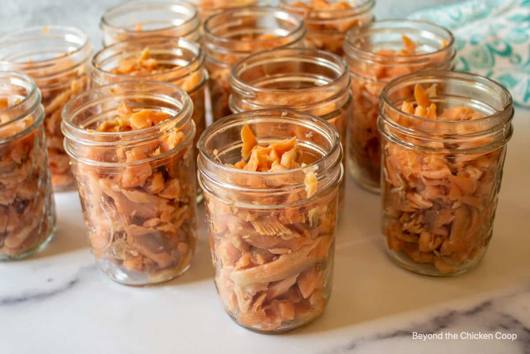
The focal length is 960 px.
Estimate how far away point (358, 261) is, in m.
0.65
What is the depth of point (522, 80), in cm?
79.8
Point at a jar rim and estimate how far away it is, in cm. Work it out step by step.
Location: (265, 117)
Edge pixels: (198, 140), (337, 133)
Apparent span = √((337 - 198)² + (140 - 133)²) = 139 px
Physical span ≈ 8.4 cm
Depth = focal length · physical span / apparent span = 960 · 8.4 / 139 = 58.0 cm
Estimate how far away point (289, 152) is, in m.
0.57
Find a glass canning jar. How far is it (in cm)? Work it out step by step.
Location: (272, 219)
Edge pixels: (269, 111), (275, 332)
Apparent span = √((275 - 269)² + (332 - 111)²) = 221 px
Physical span ≈ 12.8 cm
Depth = focal length · physical span / apparent span = 960 · 12.8 / 221 = 55.6 cm
